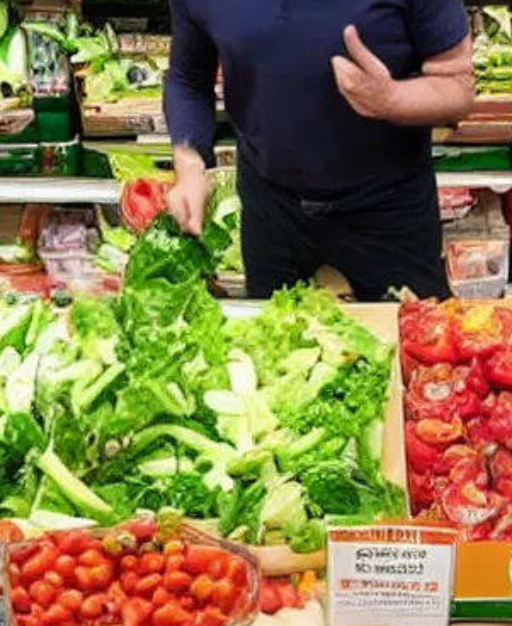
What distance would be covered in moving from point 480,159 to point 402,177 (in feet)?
2.90

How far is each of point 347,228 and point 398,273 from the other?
177 mm

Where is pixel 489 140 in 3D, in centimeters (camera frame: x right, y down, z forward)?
(64, -47, 425)

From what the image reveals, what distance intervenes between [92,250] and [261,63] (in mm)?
1426

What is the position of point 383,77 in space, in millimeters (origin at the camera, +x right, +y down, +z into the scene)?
(243, -450, 2956)

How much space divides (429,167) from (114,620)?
1.66 meters

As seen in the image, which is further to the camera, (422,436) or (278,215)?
(278,215)

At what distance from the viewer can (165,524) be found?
2.19m

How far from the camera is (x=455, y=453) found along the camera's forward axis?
2.49 m

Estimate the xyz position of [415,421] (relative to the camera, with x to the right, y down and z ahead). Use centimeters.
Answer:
(26, 18, 256)

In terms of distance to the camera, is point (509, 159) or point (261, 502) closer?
point (261, 502)

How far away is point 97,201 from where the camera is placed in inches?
170

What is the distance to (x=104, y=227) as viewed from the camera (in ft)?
14.7

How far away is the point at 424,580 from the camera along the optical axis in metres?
2.15

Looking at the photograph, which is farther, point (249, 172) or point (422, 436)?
point (249, 172)

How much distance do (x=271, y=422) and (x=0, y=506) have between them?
1.49 feet

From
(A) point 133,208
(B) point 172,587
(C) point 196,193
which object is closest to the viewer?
(B) point 172,587

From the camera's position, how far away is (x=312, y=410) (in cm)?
246

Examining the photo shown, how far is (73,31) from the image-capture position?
419cm

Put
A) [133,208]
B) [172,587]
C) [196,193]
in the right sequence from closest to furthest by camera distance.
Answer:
[172,587], [196,193], [133,208]

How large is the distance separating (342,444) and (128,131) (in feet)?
6.56

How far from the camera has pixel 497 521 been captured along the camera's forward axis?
236 cm

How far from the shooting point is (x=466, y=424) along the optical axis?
2.58 m
